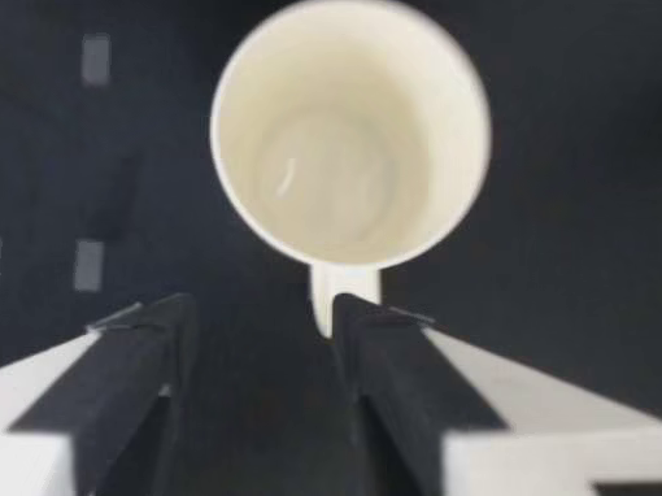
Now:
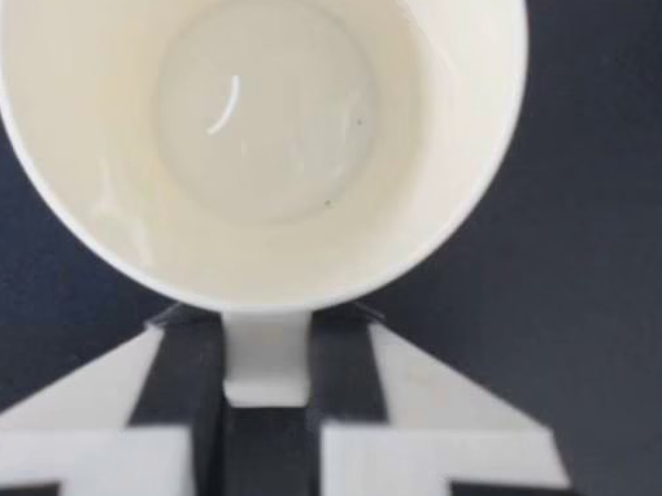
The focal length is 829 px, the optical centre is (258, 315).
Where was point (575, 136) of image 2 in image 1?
[518, 197]
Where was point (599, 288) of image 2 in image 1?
[530, 296]
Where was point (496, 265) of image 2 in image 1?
[464, 276]
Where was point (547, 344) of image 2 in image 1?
[495, 330]
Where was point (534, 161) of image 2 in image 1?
[491, 210]
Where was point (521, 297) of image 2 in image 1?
[479, 298]
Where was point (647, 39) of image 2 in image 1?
[564, 139]
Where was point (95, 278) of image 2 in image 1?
[201, 266]
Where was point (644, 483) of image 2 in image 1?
hidden
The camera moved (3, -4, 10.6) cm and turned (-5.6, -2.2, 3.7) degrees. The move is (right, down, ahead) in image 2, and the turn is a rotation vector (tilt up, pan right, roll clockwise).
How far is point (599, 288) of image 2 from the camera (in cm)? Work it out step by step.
Match in image 1: (530, 296)
Lens distortion: small
Without the rotation = (530, 296) rotated by (5.6, 2.2, -3.7) degrees = (564, 195)
Shift in y = 195 - 288 = -93 px
Pixels from centre = 195 - 315 = -120 px
Depth = (focal length * move down - pixels from centre * move ahead) / shift = (829 * (-4) - (-120) * 10.6) / (-93) = (-3316 - (-1272)) / (-93) = -2044 / (-93) = 22.0 cm
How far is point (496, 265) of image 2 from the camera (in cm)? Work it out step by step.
Match in image 1: (464, 276)
Lens distortion: small
Without the rotation = (464, 276) rotated by (5.6, 2.2, -3.7) degrees = (495, 179)
Shift in y = 179 - 265 = -86 px
Pixels from centre = 179 - 315 = -136 px
Depth = (focal length * move down - pixels from centre * move ahead) / shift = (829 * (-4) - (-136) * 10.6) / (-86) = (-3316 - (-1441.6)) / (-86) = -1874.4 / (-86) = 21.8 cm
